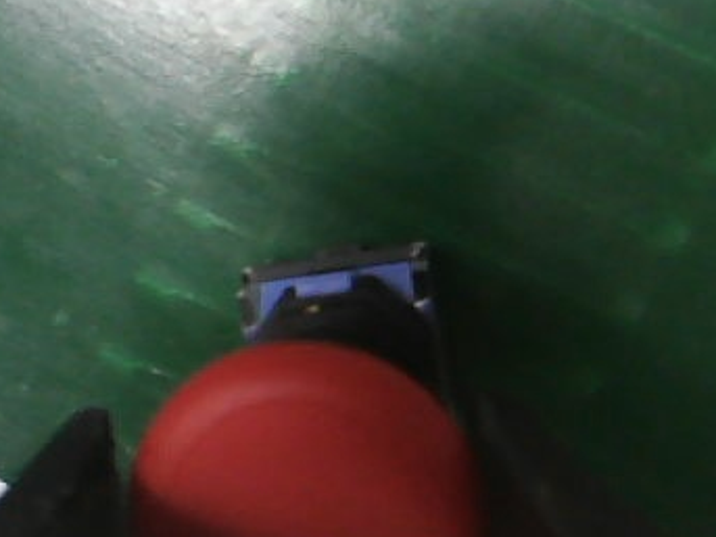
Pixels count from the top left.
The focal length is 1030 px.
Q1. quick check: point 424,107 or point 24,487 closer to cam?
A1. Point 24,487.

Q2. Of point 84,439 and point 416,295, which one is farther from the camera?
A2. Point 416,295.

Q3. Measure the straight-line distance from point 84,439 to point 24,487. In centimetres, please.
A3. 1.0 centimeters.

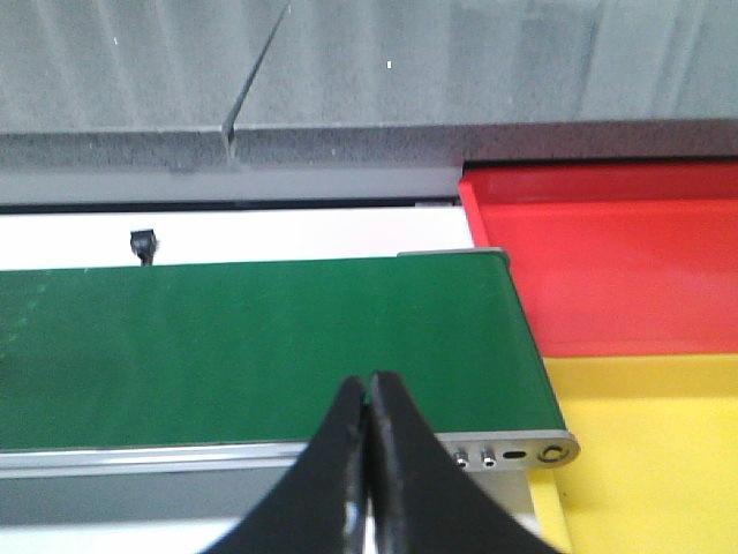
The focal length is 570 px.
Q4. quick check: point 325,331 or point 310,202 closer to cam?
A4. Point 325,331.

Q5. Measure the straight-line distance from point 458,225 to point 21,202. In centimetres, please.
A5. 43.9 centimeters.

